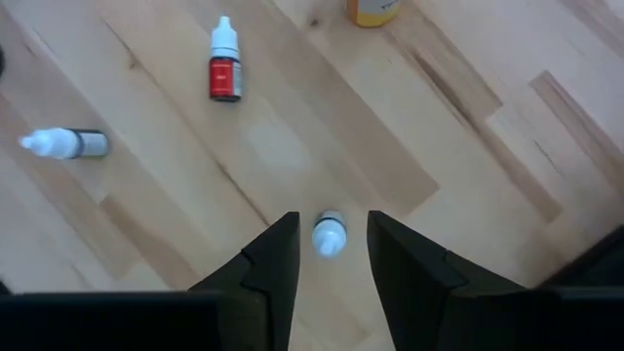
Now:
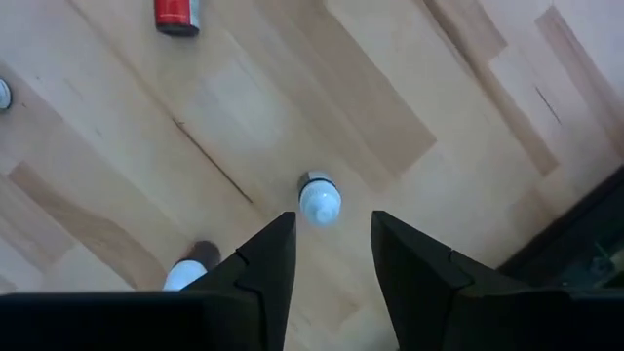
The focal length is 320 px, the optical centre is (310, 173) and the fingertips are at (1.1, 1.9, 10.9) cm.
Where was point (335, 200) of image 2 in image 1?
[338, 236]
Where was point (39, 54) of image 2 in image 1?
[129, 116]
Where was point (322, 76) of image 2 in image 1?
[337, 130]
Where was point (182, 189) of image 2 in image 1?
[220, 219]
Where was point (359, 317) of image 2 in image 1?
[369, 342]
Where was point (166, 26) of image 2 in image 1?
[217, 97]
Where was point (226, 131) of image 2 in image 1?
[258, 172]
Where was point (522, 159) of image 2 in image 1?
[523, 206]
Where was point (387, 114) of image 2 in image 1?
[393, 163]
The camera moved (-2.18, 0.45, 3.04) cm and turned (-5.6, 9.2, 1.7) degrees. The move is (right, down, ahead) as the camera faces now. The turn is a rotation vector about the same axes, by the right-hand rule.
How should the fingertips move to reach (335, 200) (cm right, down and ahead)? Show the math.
Same point in image 1: (338, 236)
Lens distortion: small
With the camera's turn undone = (338, 236) rotated by (5.6, -9.2, -1.7) degrees = (288, 204)
Disparity in x = 288 - 335 = -47 px
Pixels from centre = 288 - 310 = -22 px
Depth = (focal length * move right - pixels from centre * move ahead) / disparity = (320 * (-2.18) - (-22) * 3.04) / (-47) = (-697.6 - (-66.88)) / (-47) = -630.72 / (-47) = 13.4 cm
Right of the camera = (x - centre x) * depth / focal length = (335 - 310) * 13.4 / 320 = 1.0 cm
Down from the camera = (y - centre y) * depth / focal length = (200 - 173) * 13.4 / 320 = 1.1 cm
Offset = (right, down, depth) - fingertips = (1.0, 1.1, 13.4) - (1.1, 1.9, 10.9) = (-0.1, -0.8, 2.5) cm
If I closed now, would that point be between the fingertips? no
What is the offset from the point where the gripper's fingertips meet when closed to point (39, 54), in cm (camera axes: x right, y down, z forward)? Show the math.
Same point in image 1: (129, 116)
Lens distortion: small
With the camera's turn undone = (129, 116) rotated by (5.6, -9.2, -1.7) degrees = (46, 81)
Disparity in y = 81 - 54 = 27 px
Pixels from centre = 81 - 173 = -92 px
Depth = (focal length * move down - pixels from centre * move ahead) / disparity = (320 * 0.45 - (-92) * 3.04) / 27 = (144 - (-279.68)) / 27 = 423.68 / 27 = 15.7 cm
Right of the camera: about -13.5 cm
Down from the camera: about -6.0 cm
Offset = (right, down, depth) - fingertips = (-13.5, -6.0, 15.7) - (1.1, 1.9, 10.9) = (-14.6, -7.9, 4.8) cm
If I closed now, would that point be between the fingertips? no
